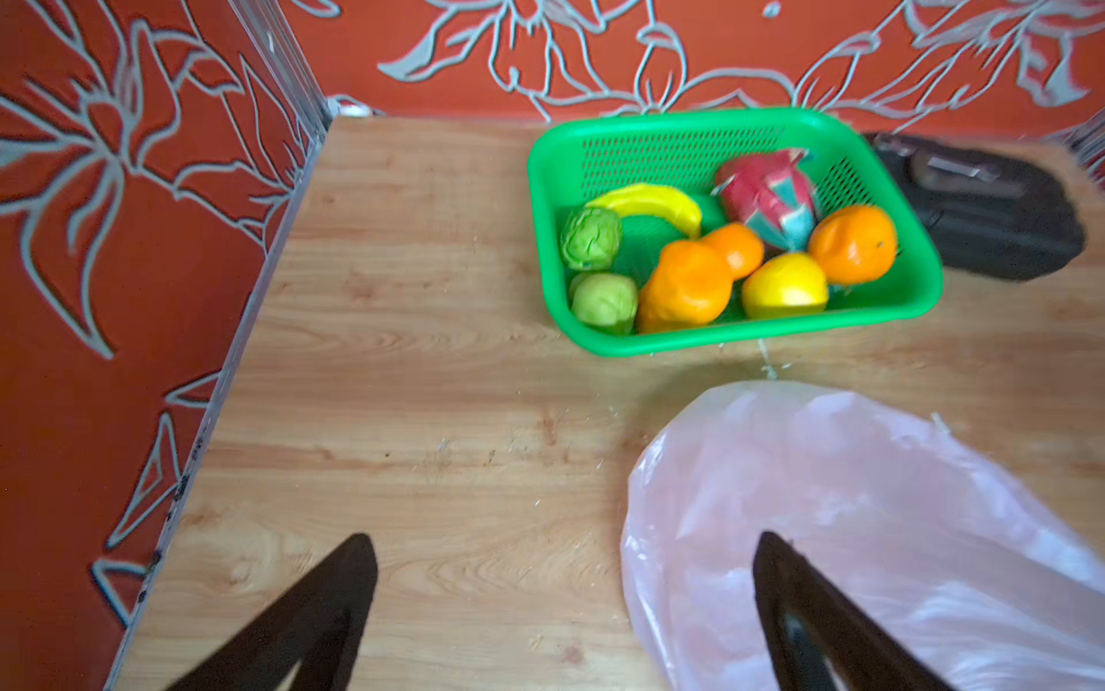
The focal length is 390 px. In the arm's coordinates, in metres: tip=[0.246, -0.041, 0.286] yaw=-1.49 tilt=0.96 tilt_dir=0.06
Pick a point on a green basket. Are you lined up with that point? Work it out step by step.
Green basket: at (589, 156)
Going straight down, the gripper lands at: (547, 556)
Gap right in the image ≈ 0.044 m
Gap up in the image ≈ 0.387 m
Image right, in the arm's axes = (cos(yaw), sin(yaw)) = (cos(-1.49), sin(-1.49)) = (0.081, -0.997)
Image up, in the arm's axes = (-sin(yaw), cos(yaw)) = (0.997, 0.081)
Move = gap right * image right + gap up * image up = 0.044 * (0.081, -0.997) + 0.387 * (0.997, 0.081) = (0.389, -0.013) m
Target = tip + move = (0.246, -0.041) + (0.389, -0.013) = (0.635, -0.054) m
Length of the move = sqrt(0.389^2 + (-0.013)^2) = 0.389 m
Lined up (within 0.02 m)? 0.389 >= 0.02, so no
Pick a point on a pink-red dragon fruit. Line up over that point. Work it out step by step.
Pink-red dragon fruit: at (765, 190)
Going straight down, the gripper lands at: (547, 556)
Gap right in the image ≈ 0.235 m
Gap up in the image ≈ 0.328 m
Image right, in the arm's axes = (cos(yaw), sin(yaw)) = (cos(-1.49), sin(-1.49)) = (0.081, -0.997)
Image up, in the arm's axes = (-sin(yaw), cos(yaw)) = (0.997, 0.081)
Move = gap right * image right + gap up * image up = 0.235 * (0.081, -0.997) + 0.328 * (0.997, 0.081) = (0.346, -0.208) m
Target = tip + move = (0.246, -0.041) + (0.346, -0.208) = (0.592, -0.249) m
Length of the move = sqrt(0.346^2 + (-0.208)^2) = 0.404 m
Already lined up (within 0.02 m)? 0.404 >= 0.02, so no
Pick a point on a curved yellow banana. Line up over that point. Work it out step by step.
Curved yellow banana: at (639, 200)
Going straight down, the gripper lands at: (547, 556)
Gap right in the image ≈ 0.110 m
Gap up in the image ≈ 0.361 m
Image right, in the arm's axes = (cos(yaw), sin(yaw)) = (cos(-1.49), sin(-1.49)) = (0.081, -0.997)
Image up, in the arm's axes = (-sin(yaw), cos(yaw)) = (0.997, 0.081)
Move = gap right * image right + gap up * image up = 0.110 * (0.081, -0.997) + 0.361 * (0.997, 0.081) = (0.369, -0.080) m
Target = tip + move = (0.246, -0.041) + (0.369, -0.080) = (0.615, -0.121) m
Length of the move = sqrt(0.369^2 + (-0.080)^2) = 0.378 m
Already lined up (within 0.02 m)? 0.378 >= 0.02, so no
